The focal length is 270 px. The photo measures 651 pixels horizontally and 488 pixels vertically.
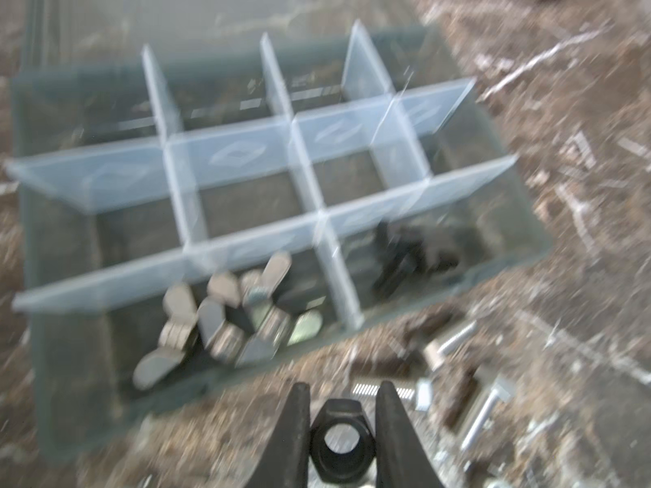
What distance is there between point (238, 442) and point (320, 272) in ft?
0.364

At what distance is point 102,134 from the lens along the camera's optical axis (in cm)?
21.3

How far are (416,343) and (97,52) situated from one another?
0.331m

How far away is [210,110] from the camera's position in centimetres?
22.7

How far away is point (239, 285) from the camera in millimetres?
186

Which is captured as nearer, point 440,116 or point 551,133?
point 440,116

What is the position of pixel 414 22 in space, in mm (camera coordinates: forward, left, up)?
(293, -98, 227)

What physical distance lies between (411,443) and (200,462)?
15.9cm

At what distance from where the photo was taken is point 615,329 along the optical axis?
8.68 inches

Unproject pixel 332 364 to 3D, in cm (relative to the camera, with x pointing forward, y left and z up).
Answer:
(19.0, -0.5, -7.8)

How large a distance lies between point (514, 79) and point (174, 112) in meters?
0.337

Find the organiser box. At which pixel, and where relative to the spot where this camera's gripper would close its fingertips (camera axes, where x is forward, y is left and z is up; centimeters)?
(64, 380), offset (4.8, 13.4, -1.3)

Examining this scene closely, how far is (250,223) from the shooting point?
0.209m

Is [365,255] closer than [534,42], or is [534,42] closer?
[365,255]

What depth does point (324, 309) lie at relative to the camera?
19.6cm

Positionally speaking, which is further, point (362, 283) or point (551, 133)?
point (551, 133)

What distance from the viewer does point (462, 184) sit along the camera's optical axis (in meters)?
0.193

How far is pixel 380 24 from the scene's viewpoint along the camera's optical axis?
0.283 meters
